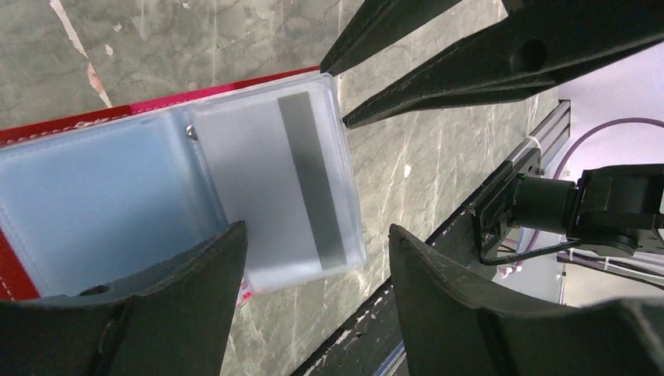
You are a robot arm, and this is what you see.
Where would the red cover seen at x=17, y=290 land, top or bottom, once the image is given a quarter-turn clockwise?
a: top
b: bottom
a
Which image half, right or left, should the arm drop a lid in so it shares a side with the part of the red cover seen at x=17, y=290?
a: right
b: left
b
